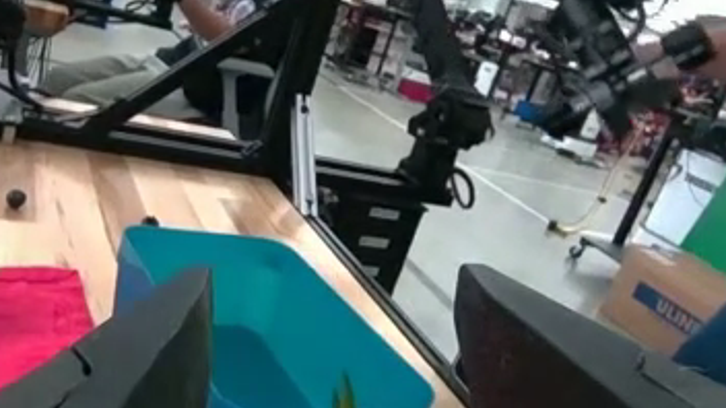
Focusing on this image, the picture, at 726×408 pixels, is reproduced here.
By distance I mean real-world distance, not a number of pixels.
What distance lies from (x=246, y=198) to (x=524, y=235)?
11.645ft

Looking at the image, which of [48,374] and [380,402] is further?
[380,402]

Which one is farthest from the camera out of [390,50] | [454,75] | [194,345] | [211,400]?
[390,50]

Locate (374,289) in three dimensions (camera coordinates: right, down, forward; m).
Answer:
(0.008, 0.079, 0.628)

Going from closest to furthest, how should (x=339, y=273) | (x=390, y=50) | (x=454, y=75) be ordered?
(x=339, y=273) < (x=454, y=75) < (x=390, y=50)

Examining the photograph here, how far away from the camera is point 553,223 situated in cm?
431.3

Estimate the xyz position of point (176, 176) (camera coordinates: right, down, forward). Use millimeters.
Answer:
(-213, -32, 742)

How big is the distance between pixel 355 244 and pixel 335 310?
0.501 meters

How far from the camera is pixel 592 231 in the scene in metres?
4.312

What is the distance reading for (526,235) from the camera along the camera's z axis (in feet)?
13.570

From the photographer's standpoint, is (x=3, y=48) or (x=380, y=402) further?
(x=3, y=48)

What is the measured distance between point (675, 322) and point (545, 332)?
11.008 feet

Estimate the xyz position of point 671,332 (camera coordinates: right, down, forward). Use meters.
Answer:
(1.348, 0.567, 3.133)

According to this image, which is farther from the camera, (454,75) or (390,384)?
(454,75)

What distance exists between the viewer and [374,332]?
39.6cm

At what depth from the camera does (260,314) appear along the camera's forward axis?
0.484 metres

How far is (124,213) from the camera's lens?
1.965ft

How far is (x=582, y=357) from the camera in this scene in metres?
0.077

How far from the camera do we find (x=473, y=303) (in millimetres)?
103

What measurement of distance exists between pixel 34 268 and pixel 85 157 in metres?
0.269

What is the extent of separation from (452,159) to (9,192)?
1.996 ft

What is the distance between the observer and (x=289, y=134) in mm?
814
